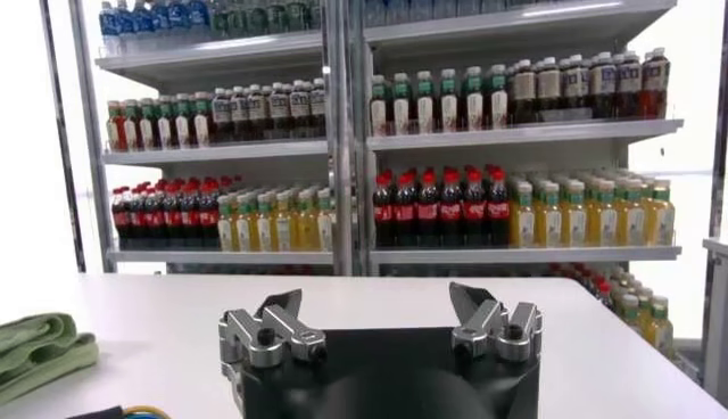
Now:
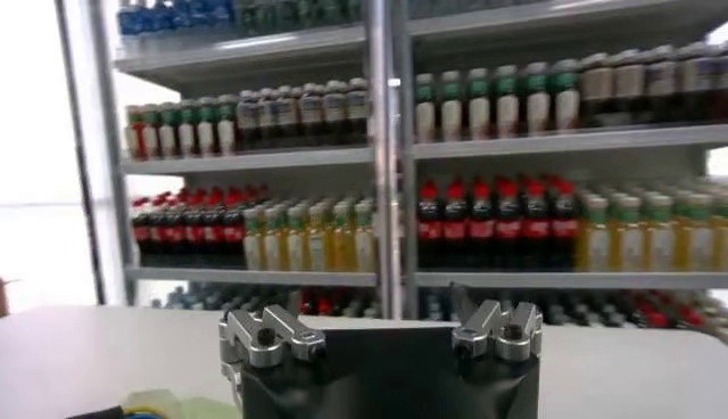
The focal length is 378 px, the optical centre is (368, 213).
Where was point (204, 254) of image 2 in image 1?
[180, 237]
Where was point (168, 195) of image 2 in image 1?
[147, 184]
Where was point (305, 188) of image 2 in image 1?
[273, 176]
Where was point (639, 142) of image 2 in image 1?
[557, 136]
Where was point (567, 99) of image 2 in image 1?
[499, 99]
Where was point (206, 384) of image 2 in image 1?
[177, 317]
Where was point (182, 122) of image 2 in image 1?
[160, 116]
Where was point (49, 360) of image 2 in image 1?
[46, 307]
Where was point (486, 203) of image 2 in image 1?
[431, 189]
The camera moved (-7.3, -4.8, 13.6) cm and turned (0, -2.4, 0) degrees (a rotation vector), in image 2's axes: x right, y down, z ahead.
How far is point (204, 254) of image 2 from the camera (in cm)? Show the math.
In image 1: (180, 237)
Lens distortion: small
With the camera's turn undone = (180, 237) rotated by (0, 2.4, 0) degrees = (199, 237)
Shift in y = 237 - 254 = -17 px
Pixels from centre = 237 - 213 = 24 px
Depth = (focal length * move down - pixels from centre * move ahead) / shift = (378 * (-4.8) - 24 * 13.6) / (-17) = (-1814.4 - 326.4) / (-17) = -2140.8 / (-17) = 125.9 cm
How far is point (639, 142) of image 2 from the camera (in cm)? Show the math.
In image 1: (557, 136)
Lens distortion: small
With the camera's turn undone = (557, 136) rotated by (0, 2.4, 0) degrees = (577, 134)
Shift in x = 577 - 639 = -62 px
Pixels from centre = 577 - 368 = 209 px
Depth = (focal length * move right - pixels from centre * move ahead) / shift = (378 * (-7.3) - 209 * 13.6) / (-62) = (-2759.4 - 2842.4) / (-62) = -5601.8 / (-62) = 90.4 cm
